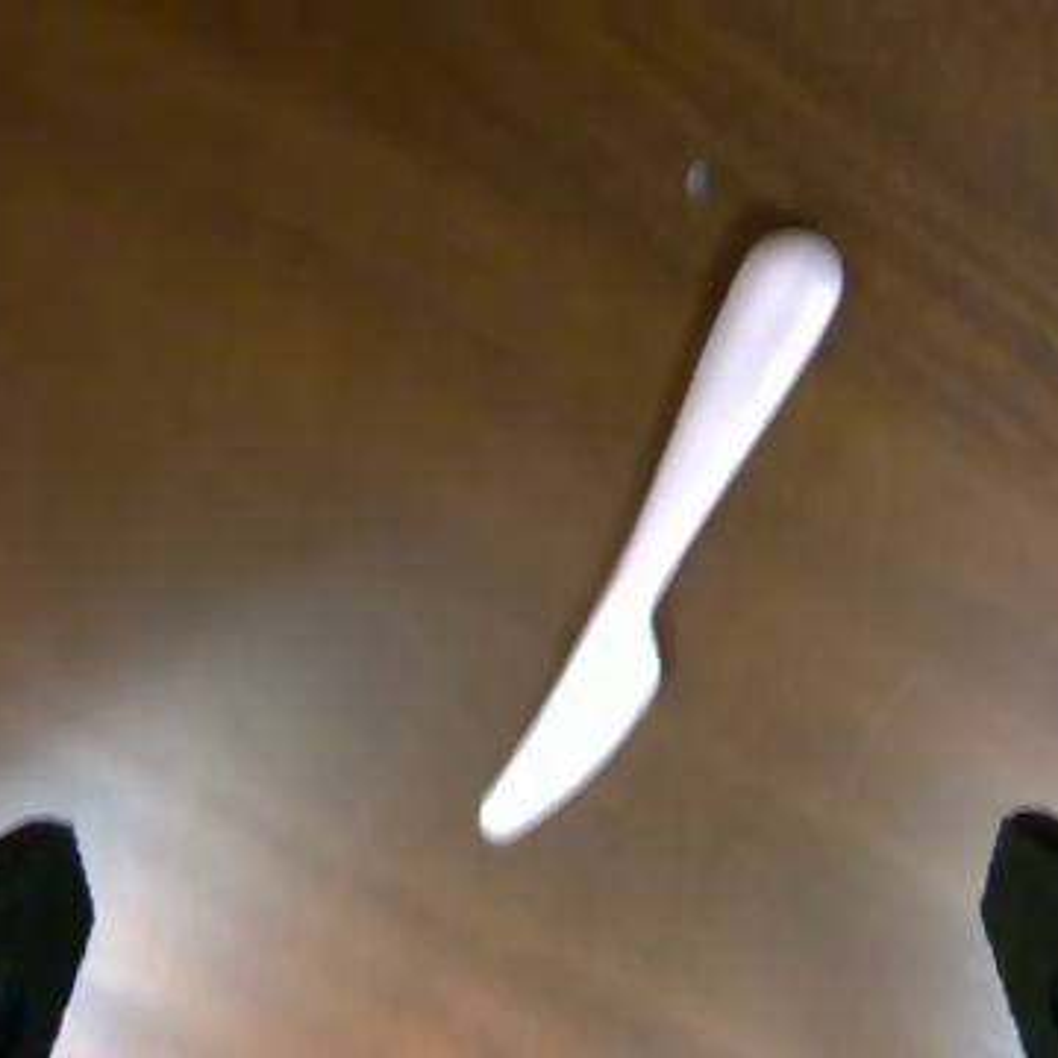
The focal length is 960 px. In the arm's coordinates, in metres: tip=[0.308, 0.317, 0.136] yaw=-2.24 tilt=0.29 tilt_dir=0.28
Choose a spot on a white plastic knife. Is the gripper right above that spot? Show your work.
White plastic knife: at (665, 530)
Where the gripper would land: (681, 508)
Gap right in the picture: about -0.004 m
Gap up in the picture: about -0.007 m
Picture right, in the arm's axes = (cos(yaw), sin(yaw)) = (cos(-2.24), sin(-2.24)) = (-0.620, -0.784)
Picture up, in the arm's axes = (-sin(yaw), cos(yaw)) = (0.784, -0.620)
Move = gap right * picture right + gap up * picture up = -0.004 * (-0.620, -0.784) + (-0.007) * (0.784, -0.620) = (-0.003, 0.007) m
Goal = tip + move = (0.308, 0.317) + (-0.003, 0.007) = (0.305, 0.324) m
Length of the move = sqrt((-0.003)^2 + 0.007^2) = 0.008 m
Lined up (within 0.02 m)? 0.008 < 0.02, so yes
